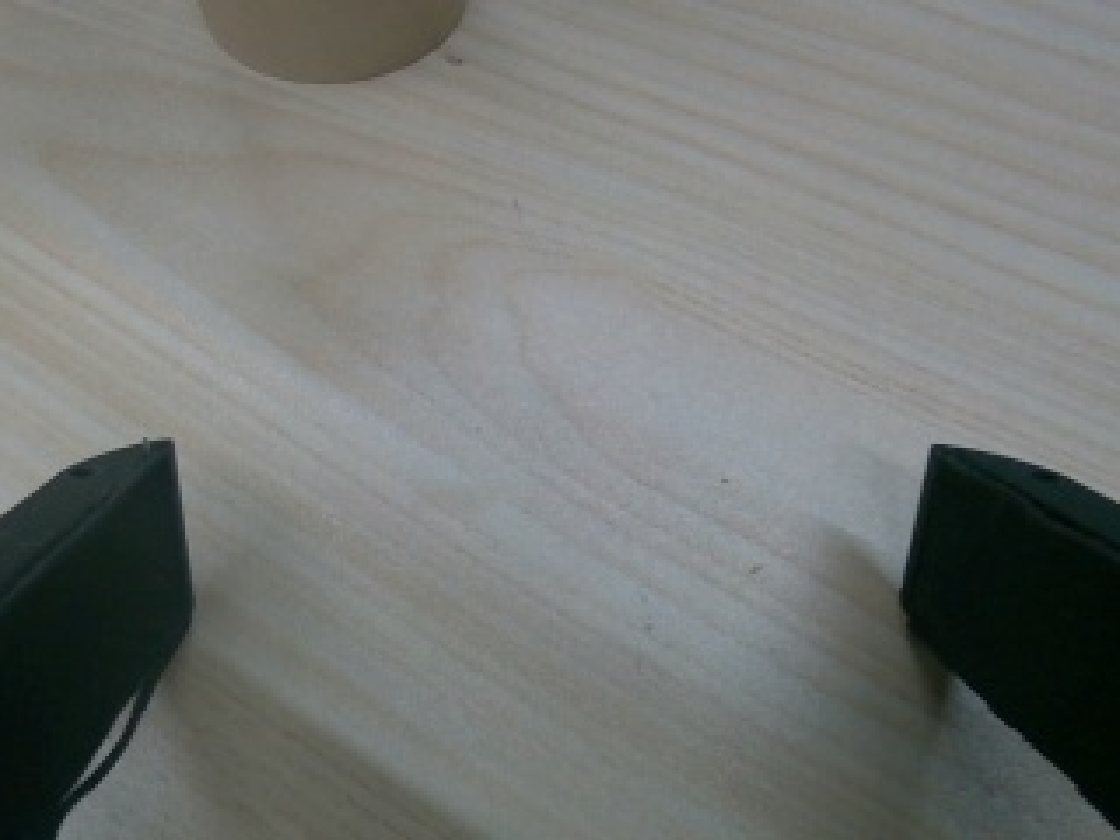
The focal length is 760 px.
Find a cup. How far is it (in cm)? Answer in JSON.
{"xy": [299, 40], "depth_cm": 13.3}
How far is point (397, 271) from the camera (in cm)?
12.2
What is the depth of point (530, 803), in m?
0.09
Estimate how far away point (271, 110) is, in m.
0.14
